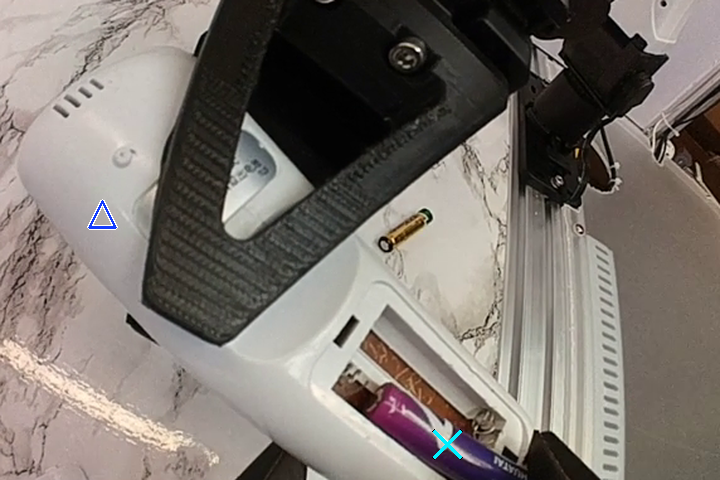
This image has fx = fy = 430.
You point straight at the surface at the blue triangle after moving 4.9cm to the left and 6.7cm up.
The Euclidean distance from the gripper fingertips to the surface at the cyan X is 1.9cm.
